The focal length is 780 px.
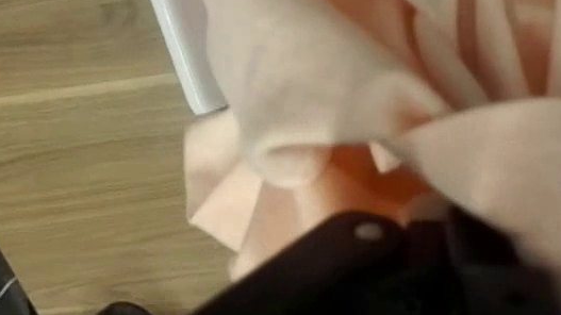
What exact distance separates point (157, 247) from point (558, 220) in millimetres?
789

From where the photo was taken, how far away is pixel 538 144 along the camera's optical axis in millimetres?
115

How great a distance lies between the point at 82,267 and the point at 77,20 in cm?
32.2

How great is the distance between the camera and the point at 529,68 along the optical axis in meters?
0.13

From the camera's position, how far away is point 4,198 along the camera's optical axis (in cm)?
87.8

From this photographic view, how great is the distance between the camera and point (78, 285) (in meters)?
0.94

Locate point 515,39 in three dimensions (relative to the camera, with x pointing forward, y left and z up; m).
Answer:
(0.133, -0.041, 0.021)

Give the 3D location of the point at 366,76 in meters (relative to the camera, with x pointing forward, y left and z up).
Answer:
(0.126, -0.014, 0.013)

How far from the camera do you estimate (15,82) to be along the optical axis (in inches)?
30.49

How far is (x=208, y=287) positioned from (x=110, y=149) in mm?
202

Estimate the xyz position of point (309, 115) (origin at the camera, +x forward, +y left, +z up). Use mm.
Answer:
(130, -5, 7)

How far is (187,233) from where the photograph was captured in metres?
0.85

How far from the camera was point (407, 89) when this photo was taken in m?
0.13

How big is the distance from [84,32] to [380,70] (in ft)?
2.08

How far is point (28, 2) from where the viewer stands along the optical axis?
71.4 cm

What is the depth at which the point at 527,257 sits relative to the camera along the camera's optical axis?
0.11 meters
